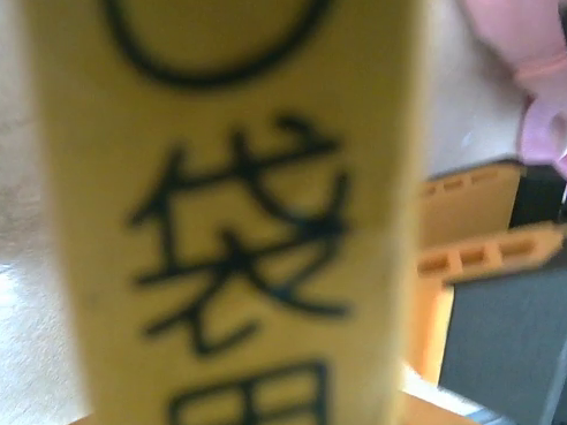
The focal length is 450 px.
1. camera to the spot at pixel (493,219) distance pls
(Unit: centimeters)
About 18.2 centimeters.
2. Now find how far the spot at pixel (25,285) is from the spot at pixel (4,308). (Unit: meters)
About 0.009 meters.
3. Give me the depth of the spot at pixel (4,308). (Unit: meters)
About 0.123 meters.
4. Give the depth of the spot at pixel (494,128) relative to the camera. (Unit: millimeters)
About 238 millimeters.
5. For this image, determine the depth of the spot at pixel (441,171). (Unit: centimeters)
About 22.2 centimeters.
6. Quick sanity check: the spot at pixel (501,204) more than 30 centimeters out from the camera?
Nope.
